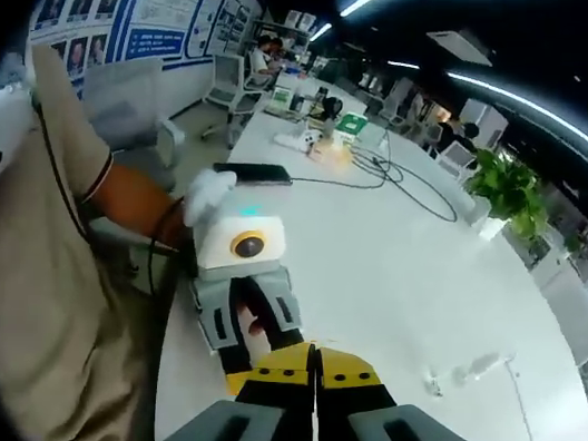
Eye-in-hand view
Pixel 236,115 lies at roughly 223.4 centimetres from the camera.
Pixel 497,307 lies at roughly 37.9 centimetres from the camera.
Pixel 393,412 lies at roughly 5.0 centimetres from the camera.
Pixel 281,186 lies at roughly 48.2 centimetres from the camera.
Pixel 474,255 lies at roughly 53.7 centimetres from the camera.
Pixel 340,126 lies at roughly 68.4 centimetres from the camera.
